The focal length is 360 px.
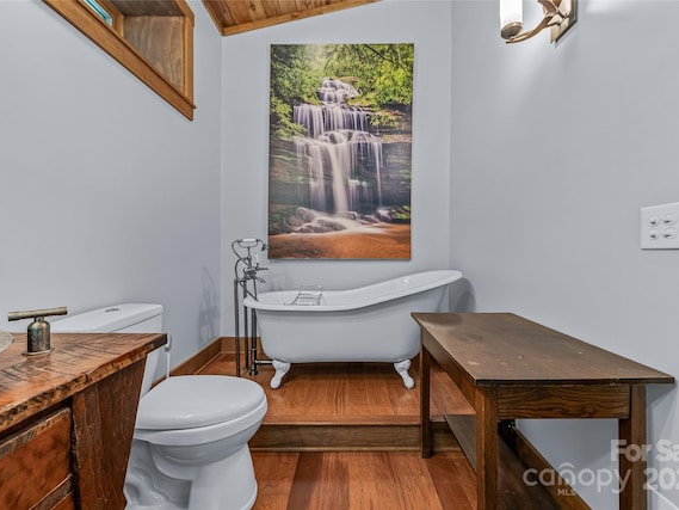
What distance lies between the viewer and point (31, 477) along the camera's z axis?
20.8 inches

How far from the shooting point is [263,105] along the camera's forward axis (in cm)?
297

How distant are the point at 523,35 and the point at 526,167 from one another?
0.53 metres

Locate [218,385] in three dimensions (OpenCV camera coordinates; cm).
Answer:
(-47, 51, 143)

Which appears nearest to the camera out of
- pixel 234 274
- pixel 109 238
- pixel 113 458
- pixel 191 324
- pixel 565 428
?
pixel 113 458

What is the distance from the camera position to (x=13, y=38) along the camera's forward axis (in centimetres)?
121

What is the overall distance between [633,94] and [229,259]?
8.75 ft

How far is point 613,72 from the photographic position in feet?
3.46

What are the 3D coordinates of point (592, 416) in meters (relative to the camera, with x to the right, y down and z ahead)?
(0.63, 0.40, 0.88)

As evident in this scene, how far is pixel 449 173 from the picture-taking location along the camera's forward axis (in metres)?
2.91

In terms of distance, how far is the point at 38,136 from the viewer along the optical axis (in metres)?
1.30

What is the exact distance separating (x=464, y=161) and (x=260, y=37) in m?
1.92

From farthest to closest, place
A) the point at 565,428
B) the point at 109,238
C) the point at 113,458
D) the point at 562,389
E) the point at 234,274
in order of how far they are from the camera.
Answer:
the point at 234,274
the point at 109,238
the point at 565,428
the point at 562,389
the point at 113,458

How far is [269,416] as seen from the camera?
187 centimetres

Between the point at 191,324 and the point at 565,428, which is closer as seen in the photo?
the point at 565,428

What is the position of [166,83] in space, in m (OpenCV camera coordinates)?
(-0.98, -0.98, 2.10)

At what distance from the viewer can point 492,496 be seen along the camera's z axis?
35.3 inches

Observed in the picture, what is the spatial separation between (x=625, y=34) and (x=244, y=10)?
2.64 m

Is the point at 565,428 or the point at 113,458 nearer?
the point at 113,458

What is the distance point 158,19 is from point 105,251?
1571 millimetres

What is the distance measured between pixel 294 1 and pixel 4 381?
10.1 feet

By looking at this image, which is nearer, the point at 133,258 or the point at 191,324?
the point at 133,258

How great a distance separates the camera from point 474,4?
2375mm
